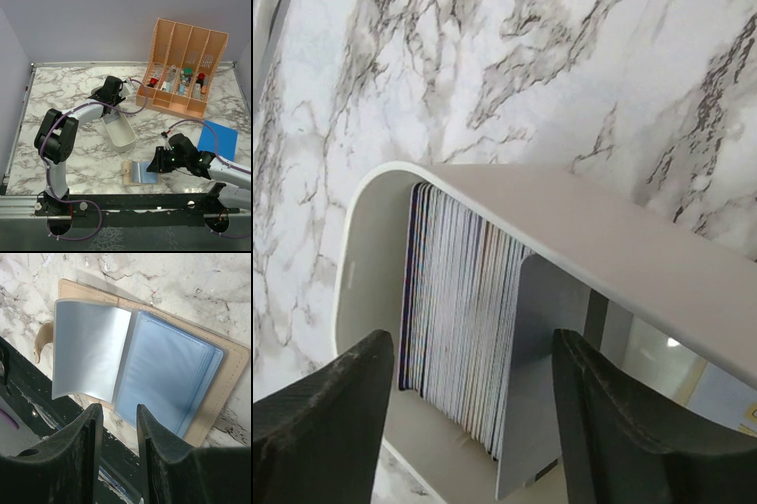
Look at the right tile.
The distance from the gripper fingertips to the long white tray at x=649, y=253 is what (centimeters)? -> 5.7cm
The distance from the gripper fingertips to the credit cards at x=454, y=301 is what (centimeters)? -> 1.9cm
